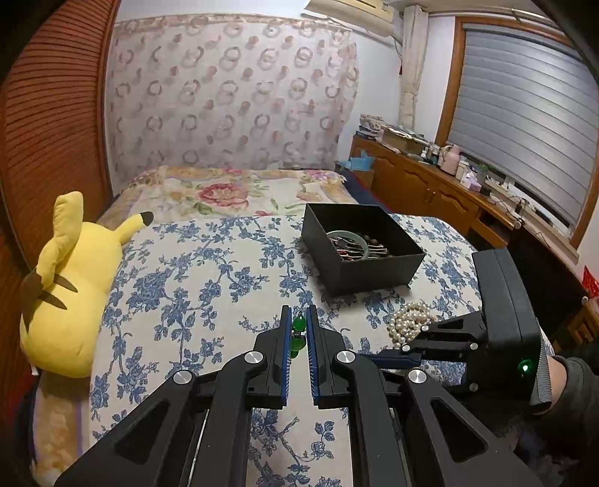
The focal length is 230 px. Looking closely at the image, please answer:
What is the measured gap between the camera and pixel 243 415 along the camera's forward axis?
5.4cm

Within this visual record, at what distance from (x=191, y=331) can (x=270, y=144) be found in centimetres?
207.6

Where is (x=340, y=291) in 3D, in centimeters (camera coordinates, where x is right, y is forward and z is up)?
(4.7, 26.1, -4.2)

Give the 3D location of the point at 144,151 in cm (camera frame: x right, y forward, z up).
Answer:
(-136.7, 154.0, 91.5)

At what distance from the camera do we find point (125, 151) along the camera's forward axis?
1.457 metres

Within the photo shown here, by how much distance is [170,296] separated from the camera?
22.7 cm

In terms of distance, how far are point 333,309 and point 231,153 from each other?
2.009m

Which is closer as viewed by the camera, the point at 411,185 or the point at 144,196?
the point at 144,196

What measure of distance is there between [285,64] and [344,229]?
1.986 metres

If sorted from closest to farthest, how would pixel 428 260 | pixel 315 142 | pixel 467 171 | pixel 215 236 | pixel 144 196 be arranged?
pixel 215 236
pixel 428 260
pixel 144 196
pixel 467 171
pixel 315 142

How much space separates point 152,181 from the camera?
39.60 inches

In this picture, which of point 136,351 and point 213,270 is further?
point 213,270

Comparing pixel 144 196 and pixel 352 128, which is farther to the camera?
pixel 352 128

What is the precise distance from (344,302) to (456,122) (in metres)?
2.141

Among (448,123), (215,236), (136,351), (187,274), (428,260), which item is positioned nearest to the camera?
(136,351)

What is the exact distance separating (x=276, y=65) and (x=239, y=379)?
2.198 metres

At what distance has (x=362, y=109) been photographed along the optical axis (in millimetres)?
1974

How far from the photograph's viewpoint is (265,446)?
131mm

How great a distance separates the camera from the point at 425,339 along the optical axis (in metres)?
0.180

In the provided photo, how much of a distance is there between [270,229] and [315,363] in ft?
0.970

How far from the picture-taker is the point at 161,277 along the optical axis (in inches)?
9.66

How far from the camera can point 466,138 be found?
1374mm

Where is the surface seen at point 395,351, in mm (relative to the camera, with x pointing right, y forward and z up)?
(85, 180, -86)
